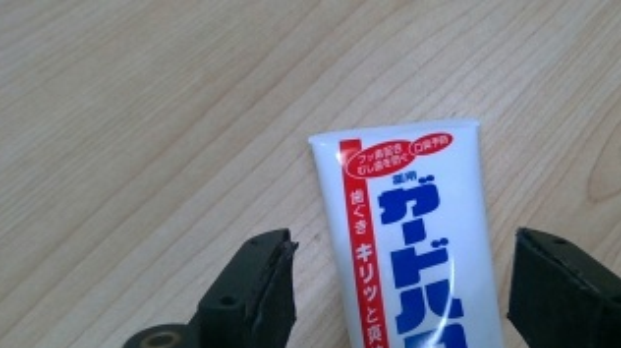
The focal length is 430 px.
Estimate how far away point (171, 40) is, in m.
0.169
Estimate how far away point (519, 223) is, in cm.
15.5
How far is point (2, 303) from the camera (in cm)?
15.2
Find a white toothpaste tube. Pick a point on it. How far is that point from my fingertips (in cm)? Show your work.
Where the fingertips would meet: pixel (394, 264), depth ≈ 11.4 cm
White toothpaste tube: pixel (399, 172), depth ≈ 14.4 cm
Forward = object depth − fingertip depth = 14.4 − 11.4 = 3.0 cm
Right of the fingertips ≈ 0.5 cm
Down from the fingertips ≈ -2.9 cm
Total distance = √(forward² + right² + down²) = √(3.0² + 0.5² + (-2.9)²) = 4.2 cm
